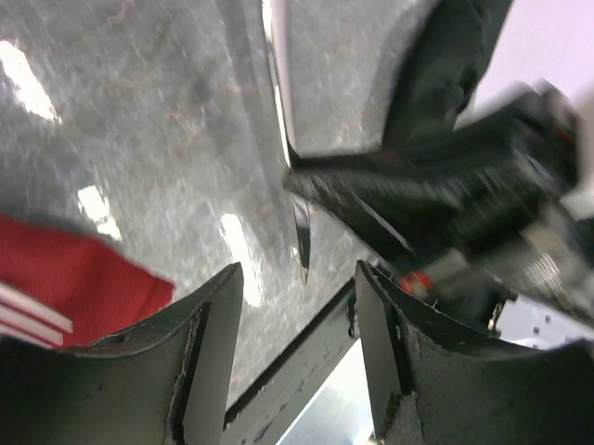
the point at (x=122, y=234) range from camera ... 7.1 in
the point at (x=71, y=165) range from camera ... 5.9 in
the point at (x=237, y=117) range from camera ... 8.3 in
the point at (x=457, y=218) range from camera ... 6.3 in
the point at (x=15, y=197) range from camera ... 5.5 in
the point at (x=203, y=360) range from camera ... 3.5 in
